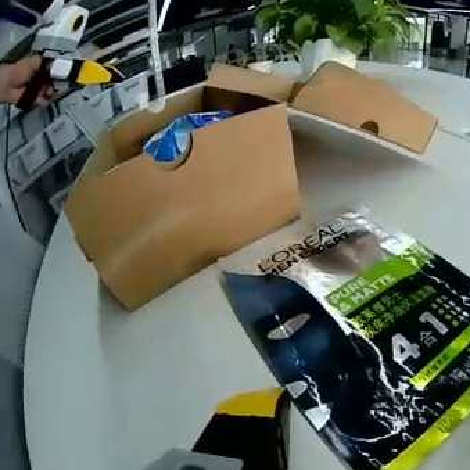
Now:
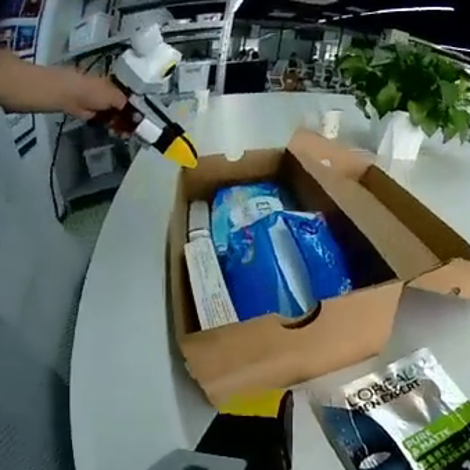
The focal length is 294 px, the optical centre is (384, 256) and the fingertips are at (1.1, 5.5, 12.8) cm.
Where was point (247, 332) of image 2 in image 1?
[122, 178]
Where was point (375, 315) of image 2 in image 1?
[263, 147]
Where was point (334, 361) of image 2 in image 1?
[240, 223]
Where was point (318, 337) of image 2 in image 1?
[205, 183]
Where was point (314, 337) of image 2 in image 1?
[200, 184]
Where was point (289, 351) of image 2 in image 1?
[178, 207]
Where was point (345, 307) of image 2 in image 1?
[219, 135]
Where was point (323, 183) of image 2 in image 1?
[231, 87]
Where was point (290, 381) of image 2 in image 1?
[199, 261]
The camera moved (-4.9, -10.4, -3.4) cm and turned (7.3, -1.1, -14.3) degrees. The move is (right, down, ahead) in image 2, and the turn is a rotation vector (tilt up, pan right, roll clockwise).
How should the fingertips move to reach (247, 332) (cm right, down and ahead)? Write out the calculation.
Same point in image 1: (122, 178)
Lens distortion: too large to triangulate
Depth ≈ 14.8 cm
Right of the camera ≈ -7.7 cm
Down from the camera ≈ 4.2 cm
Offset = (right, down, depth) − fingertips = (-7.7, 4.2, 14.8) − (1.1, 5.5, 12.8) = (-8.8, -1.3, 2.0) cm
Would the fingertips close on that exact spot? no
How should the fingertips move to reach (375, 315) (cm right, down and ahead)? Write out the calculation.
Same point in image 1: (263, 147)
Lens distortion: too large to triangulate
Depth ≈ 20.6 cm
Right of the camera = (x − centre x) × depth / focal length = (375 − 384) × 20.6 / 294 = -0.6 cm
Down from the camera = (y − centre y) × depth / focal length = (315 − 256) × 20.6 / 294 = 4.1 cm
Offset = (right, down, depth) − fingertips = (-0.6, 4.1, 20.6) − (1.1, 5.5, 12.8) = (-1.7, -1.4, 7.8) cm
Would the fingertips close on that exact spot? no
